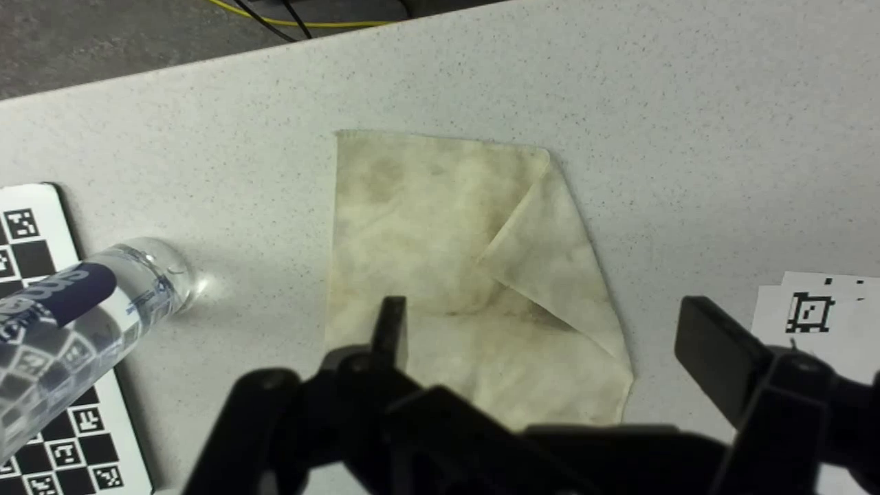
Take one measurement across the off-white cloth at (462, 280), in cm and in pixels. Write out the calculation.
True span ≈ 24.0 cm
Edge pixels: (331, 273), (606, 289)
Span in the image = √((606 - 331)² + (289 - 273)²) = 275 px
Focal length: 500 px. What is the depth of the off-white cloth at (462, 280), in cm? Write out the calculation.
Distance from the camera = focal length · true span / span in the image = 500 · 24.0 / 275 = 43.6 cm
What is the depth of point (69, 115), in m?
0.391
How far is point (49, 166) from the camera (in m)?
0.402
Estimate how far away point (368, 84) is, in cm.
39.1
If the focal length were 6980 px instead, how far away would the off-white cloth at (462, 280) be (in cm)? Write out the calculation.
Distance from the camera = focal length · true span / span in the image = 6980 · 24.0 / 275 = 609.2 cm
